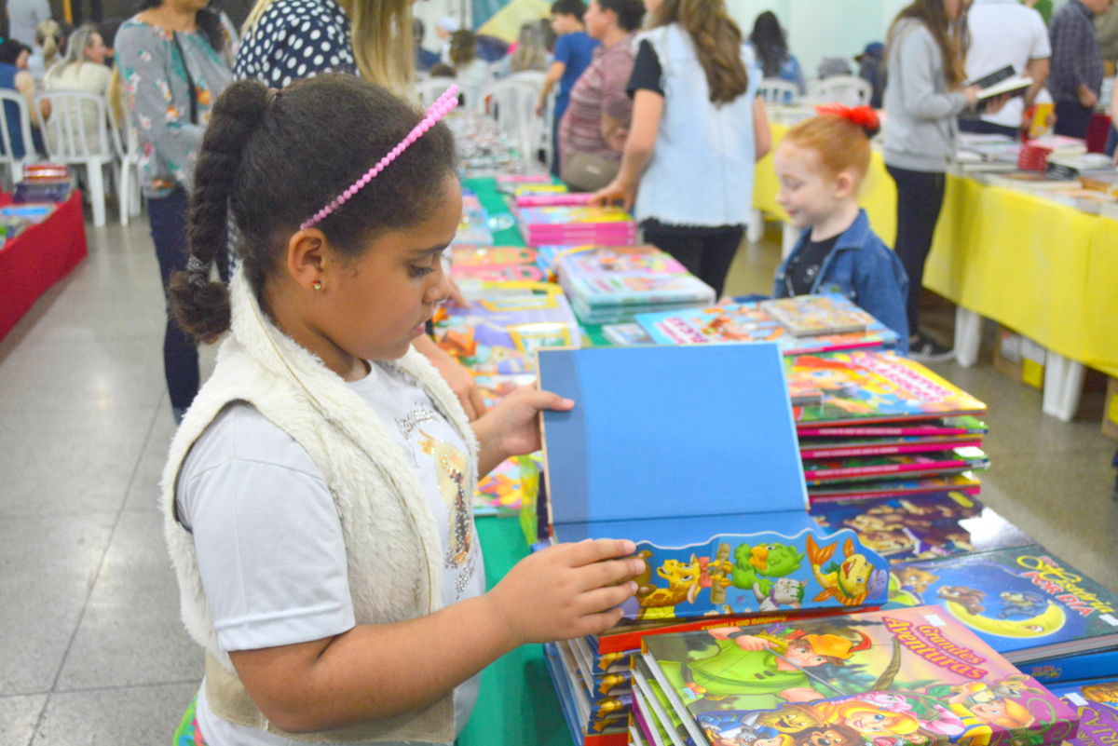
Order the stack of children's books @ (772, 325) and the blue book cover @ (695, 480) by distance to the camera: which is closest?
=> blue book cover
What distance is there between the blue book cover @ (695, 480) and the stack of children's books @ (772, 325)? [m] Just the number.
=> 0.55
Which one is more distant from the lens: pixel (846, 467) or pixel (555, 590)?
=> pixel (846, 467)
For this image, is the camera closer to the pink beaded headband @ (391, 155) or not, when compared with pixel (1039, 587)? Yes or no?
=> Yes
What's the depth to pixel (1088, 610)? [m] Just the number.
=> 1.24
